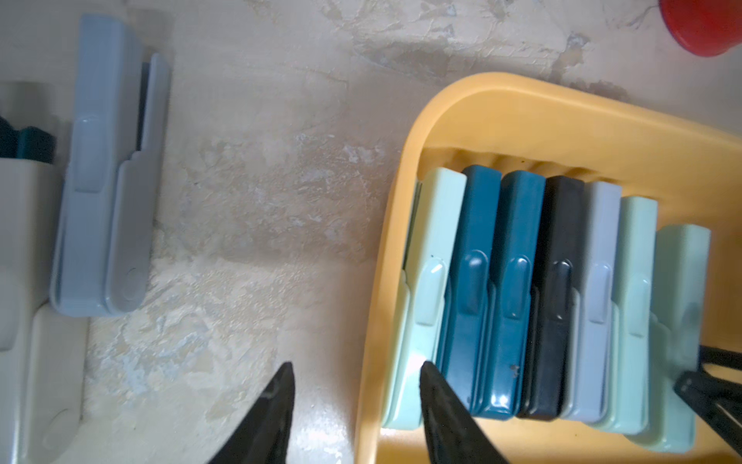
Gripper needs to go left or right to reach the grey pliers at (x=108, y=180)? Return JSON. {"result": "left"}
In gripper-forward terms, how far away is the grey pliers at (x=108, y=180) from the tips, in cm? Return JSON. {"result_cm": 6.4}
